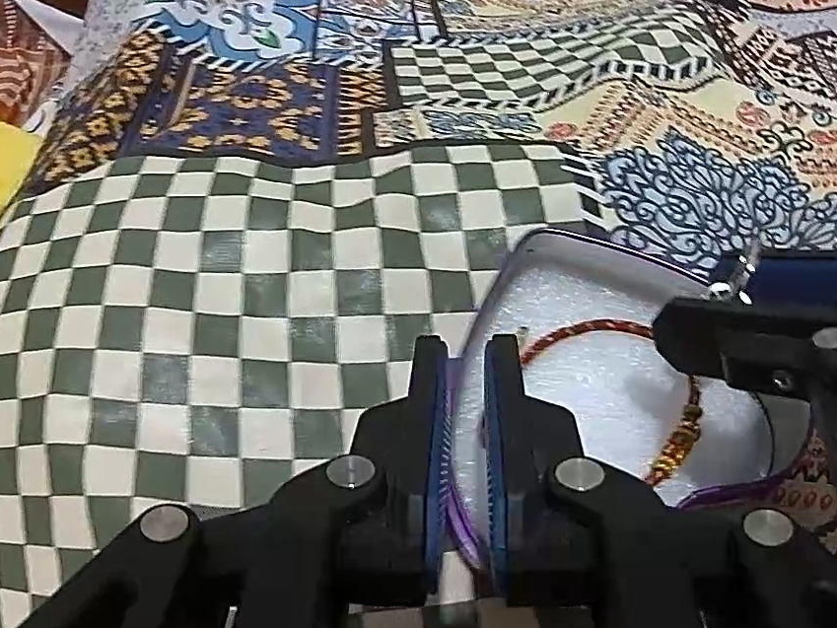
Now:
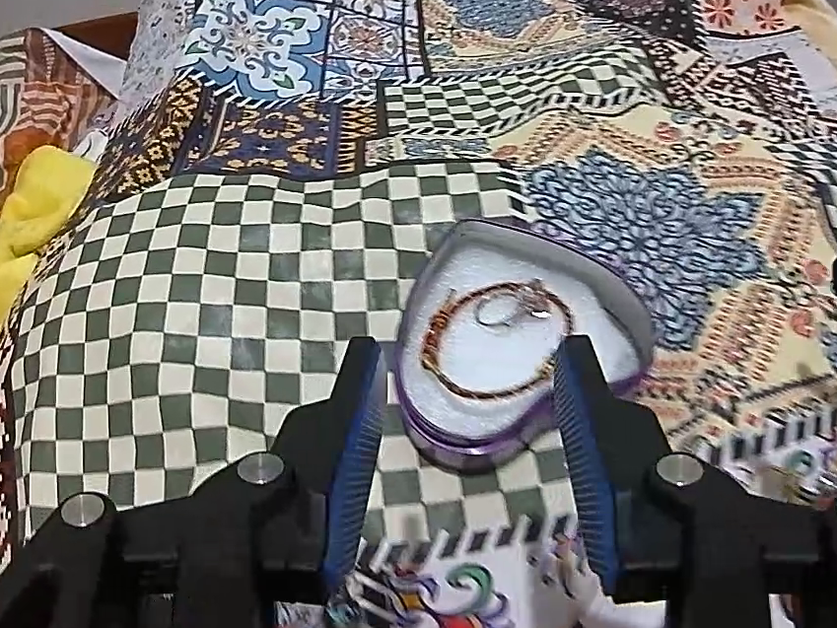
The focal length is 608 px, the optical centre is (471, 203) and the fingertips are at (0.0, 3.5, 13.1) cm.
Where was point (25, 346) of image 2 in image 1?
out of view
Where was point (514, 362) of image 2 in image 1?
[620, 447]
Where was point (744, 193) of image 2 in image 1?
out of view
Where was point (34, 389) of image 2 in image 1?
out of view
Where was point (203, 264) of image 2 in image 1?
[147, 291]
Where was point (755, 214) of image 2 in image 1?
out of view
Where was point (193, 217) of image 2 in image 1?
[136, 219]
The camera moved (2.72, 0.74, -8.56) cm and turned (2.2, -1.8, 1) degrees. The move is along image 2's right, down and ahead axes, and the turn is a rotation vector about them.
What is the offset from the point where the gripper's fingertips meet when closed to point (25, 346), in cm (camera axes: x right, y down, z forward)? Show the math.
Same point in image 1: out of view, so can't triangulate
Depth ≈ 22.9 cm
Right of the camera ≈ -21.6 cm
Down from the camera ≈ 6.9 cm
From the fingertips = (right, down, depth) - fingertips = (-21.6, 6.9, 22.9) - (0.0, 3.5, 13.1) = (-21.6, 3.4, 9.8) cm
Between the fingers? no
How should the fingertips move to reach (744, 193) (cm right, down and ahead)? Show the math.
Same point in image 1: out of view, so can't triangulate
Depth ≈ 30.3 cm
Right of the camera ≈ 14.7 cm
Down from the camera ≈ -0.5 cm
From the fingertips = (right, down, depth) - fingertips = (14.7, -0.5, 30.3) - (0.0, 3.5, 13.1) = (14.7, -4.0, 17.2) cm
Between the fingers? no
